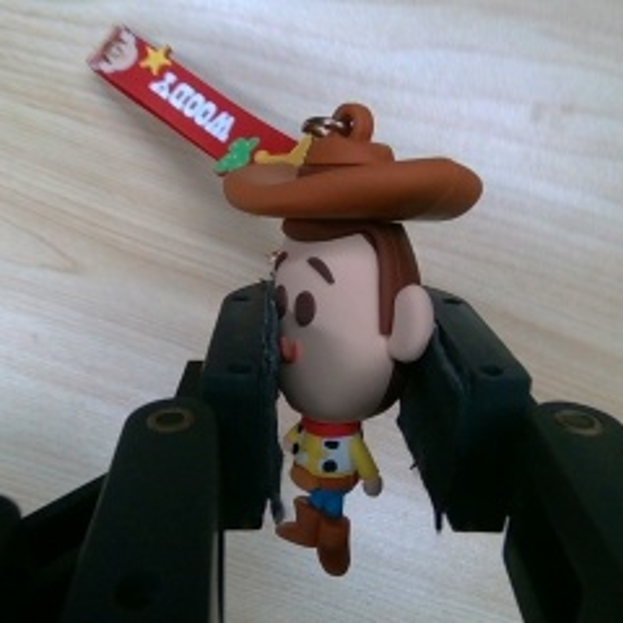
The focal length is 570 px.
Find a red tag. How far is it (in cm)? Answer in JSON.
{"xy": [136, 68], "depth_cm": 18.7}
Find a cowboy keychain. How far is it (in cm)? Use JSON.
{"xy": [336, 188], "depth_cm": 8.7}
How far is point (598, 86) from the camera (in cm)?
20.5
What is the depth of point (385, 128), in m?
0.202
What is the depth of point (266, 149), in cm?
19.0
